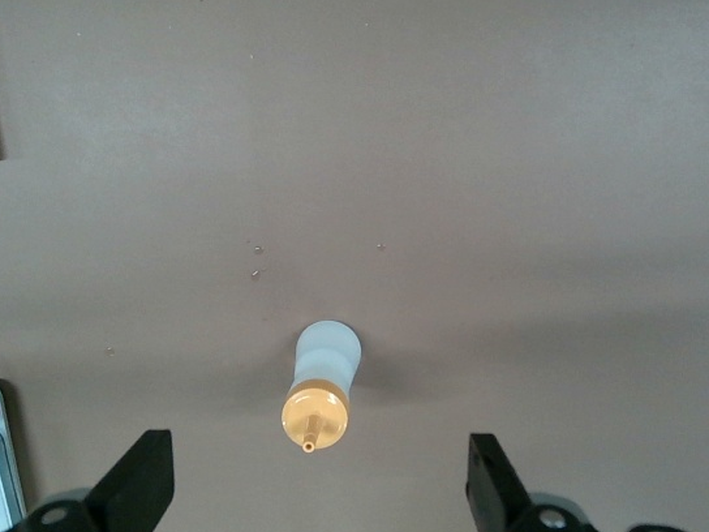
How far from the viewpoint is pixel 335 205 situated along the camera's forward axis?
53.0 centimetres

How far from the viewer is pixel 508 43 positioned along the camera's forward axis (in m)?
0.495

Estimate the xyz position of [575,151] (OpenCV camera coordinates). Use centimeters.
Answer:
(22.7, -11.7, 51.3)

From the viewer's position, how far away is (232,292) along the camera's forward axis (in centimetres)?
55.1

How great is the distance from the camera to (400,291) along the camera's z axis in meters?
0.546

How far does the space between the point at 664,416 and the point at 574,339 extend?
0.142 m

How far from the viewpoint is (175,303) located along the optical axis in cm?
55.5

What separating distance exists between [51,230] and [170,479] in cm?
48.5

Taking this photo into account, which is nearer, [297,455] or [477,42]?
[477,42]

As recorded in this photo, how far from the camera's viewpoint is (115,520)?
116mm

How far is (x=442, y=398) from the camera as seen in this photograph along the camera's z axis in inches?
22.41

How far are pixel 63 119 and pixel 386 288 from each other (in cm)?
38.2

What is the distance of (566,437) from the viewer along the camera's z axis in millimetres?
574

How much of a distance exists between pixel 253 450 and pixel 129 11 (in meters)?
0.490

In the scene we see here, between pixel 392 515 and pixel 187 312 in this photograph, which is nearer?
pixel 187 312

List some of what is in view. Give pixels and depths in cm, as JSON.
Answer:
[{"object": "bottle", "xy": [322, 384], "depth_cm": 41.2}]

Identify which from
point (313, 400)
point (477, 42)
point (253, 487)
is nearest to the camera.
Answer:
point (313, 400)

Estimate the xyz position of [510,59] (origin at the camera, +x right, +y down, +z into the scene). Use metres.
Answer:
(0.155, -0.206, 0.497)
